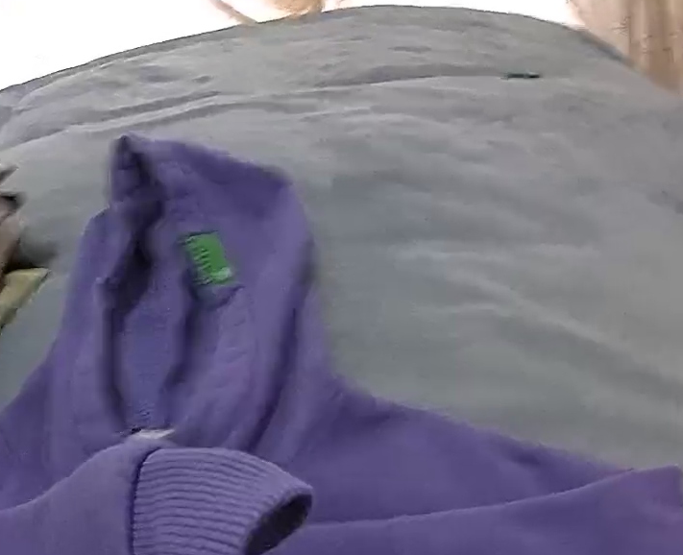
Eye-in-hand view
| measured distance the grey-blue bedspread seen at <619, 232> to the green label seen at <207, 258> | 0.329 m. |
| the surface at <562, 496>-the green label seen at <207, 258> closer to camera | The surface at <562, 496>. |
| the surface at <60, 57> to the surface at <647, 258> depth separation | 0.610 m. |
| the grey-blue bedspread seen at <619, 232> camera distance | 0.453 m. |
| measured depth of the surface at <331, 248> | 0.447 m. |
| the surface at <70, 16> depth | 0.990 m. |
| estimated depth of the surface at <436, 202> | 0.491 m. |
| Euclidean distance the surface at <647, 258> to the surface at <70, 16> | 1.049 m. |
